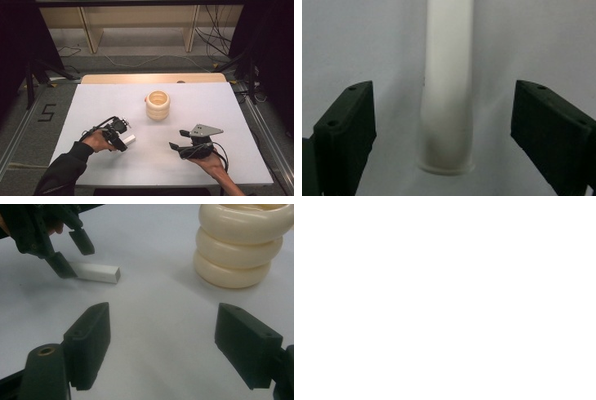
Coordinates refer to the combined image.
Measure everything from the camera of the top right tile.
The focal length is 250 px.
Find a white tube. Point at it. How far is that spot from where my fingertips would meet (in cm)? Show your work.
Where the fingertips would meet: pixel (445, 96), depth ≈ 11.4 cm
White tube: pixel (448, 66), depth ≈ 11.3 cm
Forward = object depth − fingertip depth = 11.3 − 11.4 = -0.1 cm
Right of the fingertips ≈ 0.1 cm
Down from the fingertips ≈ -1.4 cm
Total distance = √(forward² + right² + down²) = √((-0.1)² + 0.1² + (-1.4)²) = 1.4 cm
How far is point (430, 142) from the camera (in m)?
0.114
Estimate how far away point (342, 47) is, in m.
0.134
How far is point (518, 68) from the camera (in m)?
0.132
